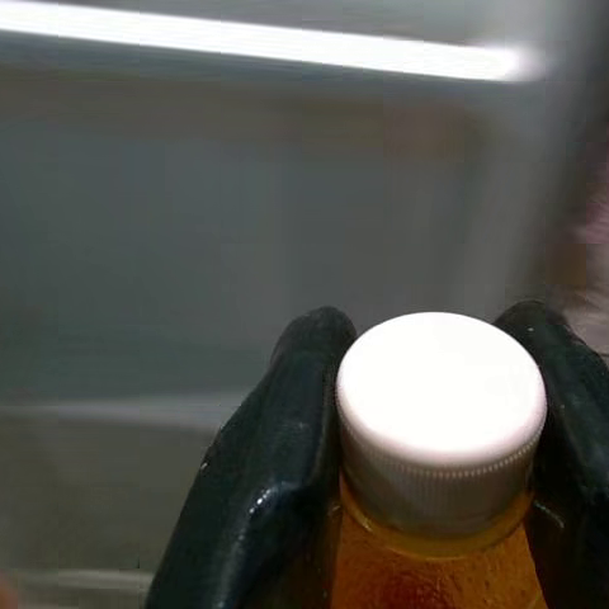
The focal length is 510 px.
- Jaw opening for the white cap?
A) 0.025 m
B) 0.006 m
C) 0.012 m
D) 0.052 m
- A
